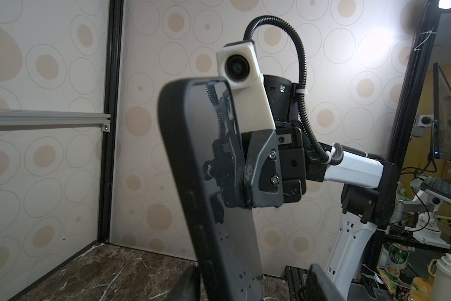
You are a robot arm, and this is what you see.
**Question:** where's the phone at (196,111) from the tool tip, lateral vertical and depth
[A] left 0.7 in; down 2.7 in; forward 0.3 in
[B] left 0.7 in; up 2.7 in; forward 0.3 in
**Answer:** B

